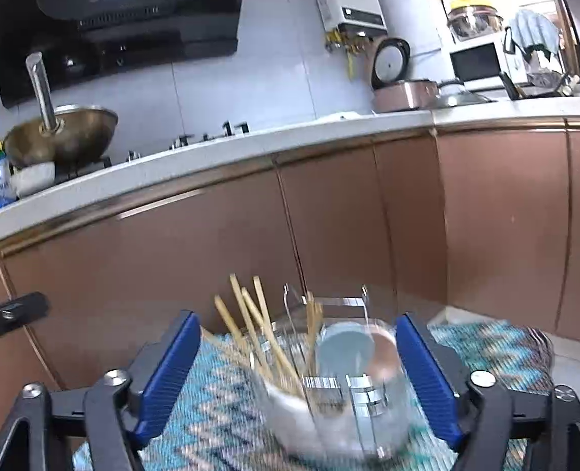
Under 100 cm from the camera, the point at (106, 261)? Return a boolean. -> True
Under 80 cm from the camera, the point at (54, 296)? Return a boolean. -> True
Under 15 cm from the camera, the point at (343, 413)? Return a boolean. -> False
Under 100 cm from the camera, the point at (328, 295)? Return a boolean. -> True
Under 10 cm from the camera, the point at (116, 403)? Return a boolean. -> True
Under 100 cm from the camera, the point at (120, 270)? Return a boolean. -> True
